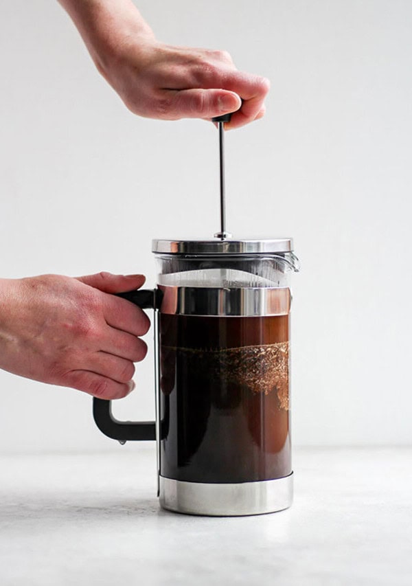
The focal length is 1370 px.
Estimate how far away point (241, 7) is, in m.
1.34
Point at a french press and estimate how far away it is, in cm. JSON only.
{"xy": [220, 372], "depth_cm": 103.5}
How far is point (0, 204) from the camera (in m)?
1.34
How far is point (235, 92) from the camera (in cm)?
105.9
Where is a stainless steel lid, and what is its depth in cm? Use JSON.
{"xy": [222, 246], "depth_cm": 101.7}
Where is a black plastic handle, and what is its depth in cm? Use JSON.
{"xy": [105, 406], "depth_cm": 109.3}
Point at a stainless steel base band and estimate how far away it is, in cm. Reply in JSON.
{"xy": [226, 497], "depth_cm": 104.5}
